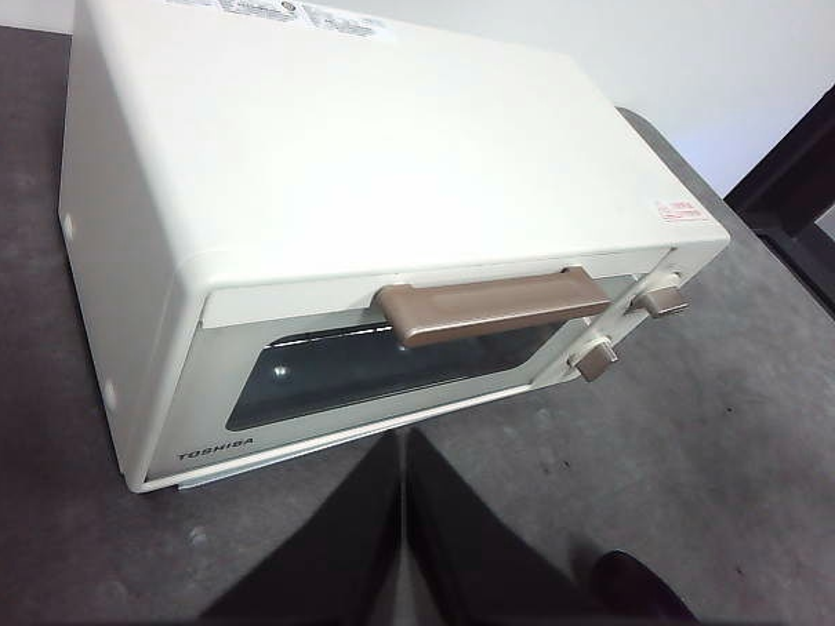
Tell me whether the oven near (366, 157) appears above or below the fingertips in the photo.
above

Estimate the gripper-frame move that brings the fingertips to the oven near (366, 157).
left 1.9 cm, up 2.9 cm, forward 19.5 cm

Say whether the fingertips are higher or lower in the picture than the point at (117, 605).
higher

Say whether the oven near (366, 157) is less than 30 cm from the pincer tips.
yes

